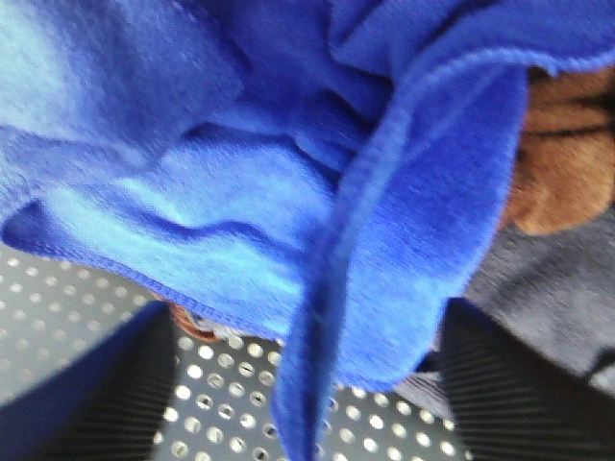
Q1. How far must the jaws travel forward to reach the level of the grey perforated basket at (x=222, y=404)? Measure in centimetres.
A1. Roughly 6.3 centimetres.

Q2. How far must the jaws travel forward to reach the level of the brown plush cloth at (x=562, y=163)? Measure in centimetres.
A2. Roughly 2.9 centimetres.

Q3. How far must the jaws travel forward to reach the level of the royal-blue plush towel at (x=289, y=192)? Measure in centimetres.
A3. Roughly 5.5 centimetres.

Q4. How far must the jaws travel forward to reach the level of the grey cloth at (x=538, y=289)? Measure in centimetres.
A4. Roughly 3.1 centimetres.

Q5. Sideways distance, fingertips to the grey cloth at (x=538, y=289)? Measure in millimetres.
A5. Estimate: 75 millimetres right.

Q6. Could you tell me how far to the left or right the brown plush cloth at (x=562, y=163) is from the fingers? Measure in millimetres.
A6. Around 73 millimetres right.

